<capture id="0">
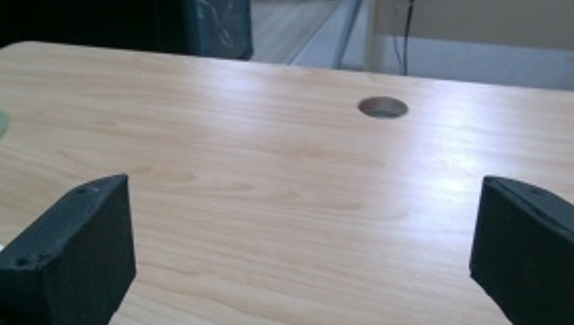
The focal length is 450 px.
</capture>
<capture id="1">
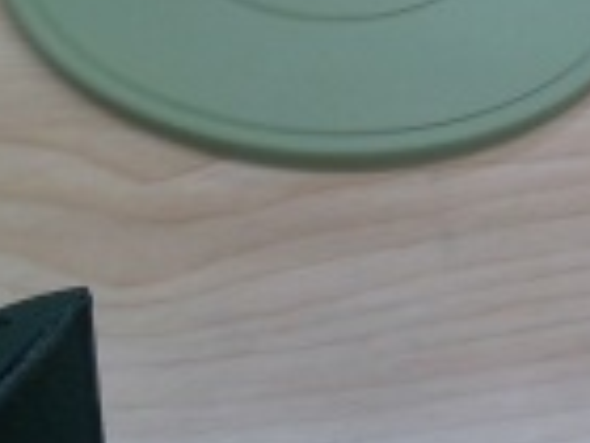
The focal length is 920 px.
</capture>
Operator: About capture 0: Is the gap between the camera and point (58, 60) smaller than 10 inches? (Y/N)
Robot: N
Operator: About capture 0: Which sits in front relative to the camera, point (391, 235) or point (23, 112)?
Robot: point (391, 235)
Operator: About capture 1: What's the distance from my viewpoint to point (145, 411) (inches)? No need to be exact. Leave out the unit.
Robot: 6
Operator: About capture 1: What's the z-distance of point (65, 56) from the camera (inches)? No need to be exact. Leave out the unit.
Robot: 8
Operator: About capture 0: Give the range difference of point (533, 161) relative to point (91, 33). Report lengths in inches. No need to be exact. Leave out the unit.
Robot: -44
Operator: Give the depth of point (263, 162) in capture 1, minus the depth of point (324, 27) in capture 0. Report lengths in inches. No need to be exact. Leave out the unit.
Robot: -99
